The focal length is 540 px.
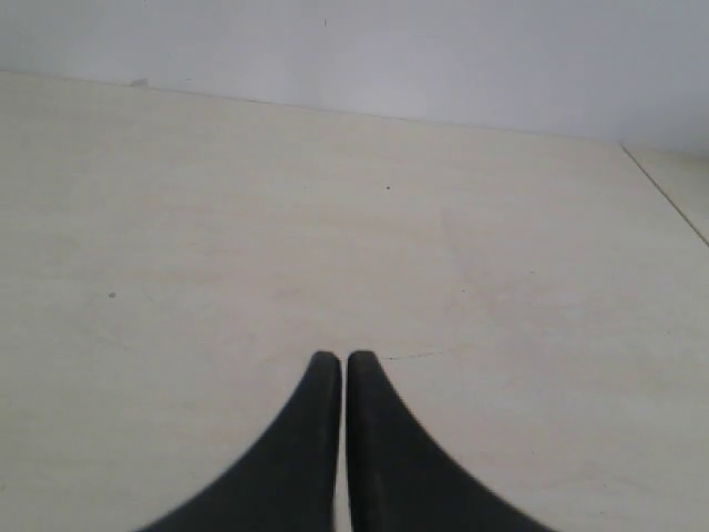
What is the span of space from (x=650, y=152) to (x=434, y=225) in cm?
36.7

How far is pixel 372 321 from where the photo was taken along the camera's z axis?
37.6 centimetres

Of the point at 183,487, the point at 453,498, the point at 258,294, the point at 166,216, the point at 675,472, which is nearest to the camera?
the point at 453,498

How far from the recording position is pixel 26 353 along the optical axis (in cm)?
32.1

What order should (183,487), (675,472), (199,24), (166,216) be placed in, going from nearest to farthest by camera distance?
(183,487), (675,472), (166,216), (199,24)

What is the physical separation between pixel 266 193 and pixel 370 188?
100mm

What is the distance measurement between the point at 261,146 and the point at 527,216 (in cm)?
27.8

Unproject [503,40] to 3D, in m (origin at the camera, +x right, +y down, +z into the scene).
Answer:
(0.168, -0.226, 0.613)

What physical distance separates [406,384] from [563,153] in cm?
42.4

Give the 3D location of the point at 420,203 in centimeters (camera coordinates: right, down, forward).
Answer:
(6.4, -3.7, 51.6)

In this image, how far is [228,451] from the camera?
285 mm

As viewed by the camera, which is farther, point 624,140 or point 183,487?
point 624,140

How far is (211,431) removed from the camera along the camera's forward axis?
0.962 ft

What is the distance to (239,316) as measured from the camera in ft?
1.20

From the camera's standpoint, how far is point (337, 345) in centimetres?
35.5

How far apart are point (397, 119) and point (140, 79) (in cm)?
31.3

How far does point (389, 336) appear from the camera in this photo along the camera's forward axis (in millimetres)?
367

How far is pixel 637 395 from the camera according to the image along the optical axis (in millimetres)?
351

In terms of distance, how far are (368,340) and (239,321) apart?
8.6cm

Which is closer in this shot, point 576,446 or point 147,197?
point 576,446

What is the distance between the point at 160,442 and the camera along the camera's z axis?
0.28 meters

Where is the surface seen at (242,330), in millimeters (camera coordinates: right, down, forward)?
(-72, 57, 355)

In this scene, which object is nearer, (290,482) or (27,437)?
(290,482)
